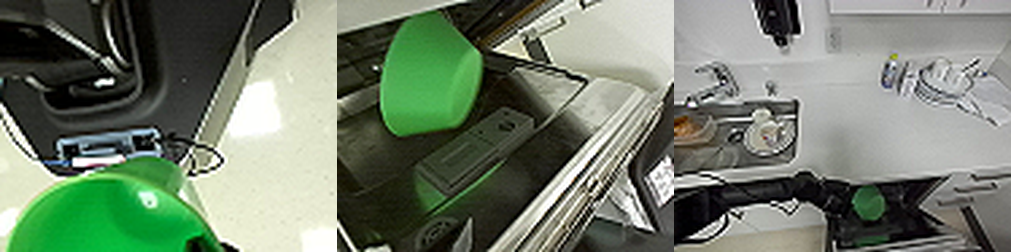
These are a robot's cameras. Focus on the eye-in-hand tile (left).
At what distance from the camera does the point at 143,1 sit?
0.451 meters

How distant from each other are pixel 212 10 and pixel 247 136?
1.389 ft

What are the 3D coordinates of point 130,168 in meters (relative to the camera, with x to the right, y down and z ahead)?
(-0.021, 0.023, 0.156)

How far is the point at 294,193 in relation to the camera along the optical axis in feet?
2.474

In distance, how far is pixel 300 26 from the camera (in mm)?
668

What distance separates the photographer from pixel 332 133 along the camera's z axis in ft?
2.291

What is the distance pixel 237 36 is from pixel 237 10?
0.116ft

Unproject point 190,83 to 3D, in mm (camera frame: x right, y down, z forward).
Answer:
(34, -65, 437)

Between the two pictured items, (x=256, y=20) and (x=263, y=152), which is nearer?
(x=256, y=20)

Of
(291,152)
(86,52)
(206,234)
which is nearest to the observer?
(206,234)

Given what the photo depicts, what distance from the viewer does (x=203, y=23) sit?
0.424 m

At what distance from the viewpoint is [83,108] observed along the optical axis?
0.490m

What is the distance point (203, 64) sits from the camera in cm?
42.9

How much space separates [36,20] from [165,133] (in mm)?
242

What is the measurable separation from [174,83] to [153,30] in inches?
3.65

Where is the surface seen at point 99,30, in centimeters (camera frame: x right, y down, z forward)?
(-9.7, -13.5, 39.6)

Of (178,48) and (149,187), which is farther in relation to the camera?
(178,48)

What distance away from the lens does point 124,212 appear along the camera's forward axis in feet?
0.617

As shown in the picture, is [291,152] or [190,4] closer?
[190,4]

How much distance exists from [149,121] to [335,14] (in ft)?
1.638

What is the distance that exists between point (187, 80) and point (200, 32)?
0.237 ft

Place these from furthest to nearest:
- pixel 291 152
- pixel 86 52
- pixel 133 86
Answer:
pixel 291 152, pixel 133 86, pixel 86 52

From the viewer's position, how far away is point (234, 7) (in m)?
0.409
